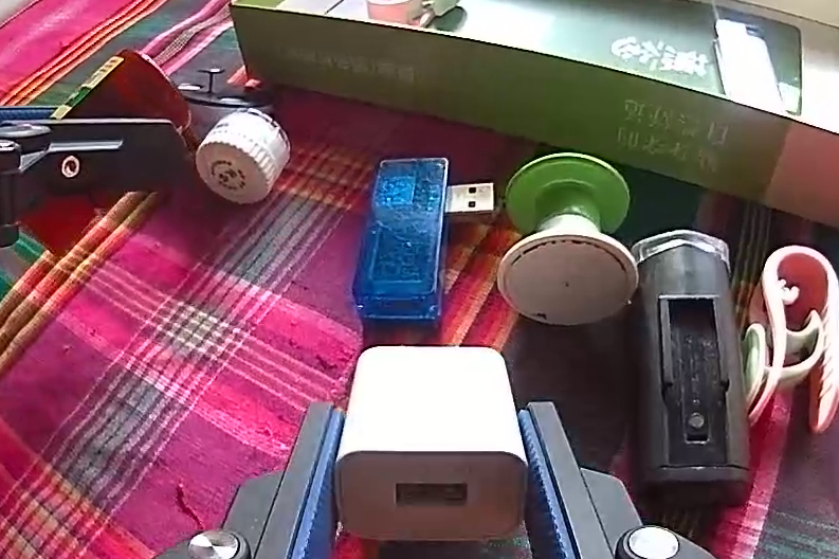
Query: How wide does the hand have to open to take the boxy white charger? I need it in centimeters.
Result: about 3.1 centimeters
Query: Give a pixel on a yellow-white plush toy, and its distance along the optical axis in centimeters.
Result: no yellow-white plush toy in view
